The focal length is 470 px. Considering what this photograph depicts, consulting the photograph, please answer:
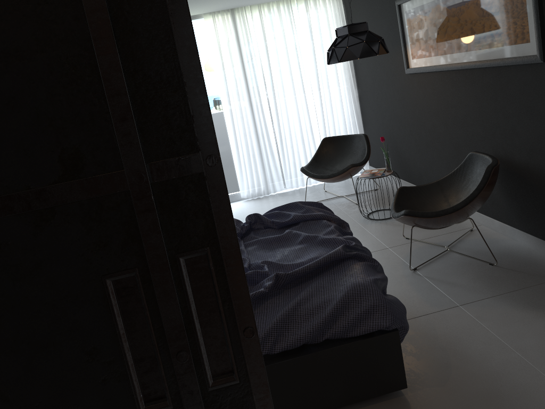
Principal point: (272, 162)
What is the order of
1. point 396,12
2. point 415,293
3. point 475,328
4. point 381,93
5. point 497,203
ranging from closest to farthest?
point 475,328, point 415,293, point 497,203, point 396,12, point 381,93

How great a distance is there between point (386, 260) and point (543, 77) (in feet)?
5.58

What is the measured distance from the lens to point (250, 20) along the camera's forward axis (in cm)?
603

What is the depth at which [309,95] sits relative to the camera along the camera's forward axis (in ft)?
20.7

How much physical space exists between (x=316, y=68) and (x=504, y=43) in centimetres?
317

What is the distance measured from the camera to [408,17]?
4.52m

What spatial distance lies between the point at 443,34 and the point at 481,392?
2.87 m

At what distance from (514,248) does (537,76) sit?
128 cm

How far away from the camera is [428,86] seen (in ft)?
14.6

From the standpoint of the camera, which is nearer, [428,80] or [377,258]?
[377,258]

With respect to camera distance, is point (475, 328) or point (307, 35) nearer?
point (475, 328)

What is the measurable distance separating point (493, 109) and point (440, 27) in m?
0.91

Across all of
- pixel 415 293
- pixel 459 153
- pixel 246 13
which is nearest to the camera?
pixel 415 293

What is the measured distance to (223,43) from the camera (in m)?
6.05

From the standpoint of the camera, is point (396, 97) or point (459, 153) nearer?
point (459, 153)

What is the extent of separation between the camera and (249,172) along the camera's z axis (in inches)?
250

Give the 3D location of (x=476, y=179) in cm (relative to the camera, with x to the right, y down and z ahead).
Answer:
(158, 13, 365)

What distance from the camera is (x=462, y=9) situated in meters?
3.63

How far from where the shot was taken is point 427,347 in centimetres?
253

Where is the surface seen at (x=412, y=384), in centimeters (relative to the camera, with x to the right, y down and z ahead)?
(68, 107, 227)

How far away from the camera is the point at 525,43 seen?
10.0 feet

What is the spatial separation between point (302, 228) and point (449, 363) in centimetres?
116

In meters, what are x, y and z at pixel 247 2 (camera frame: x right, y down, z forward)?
(-0.31, -1.93, 5.70)
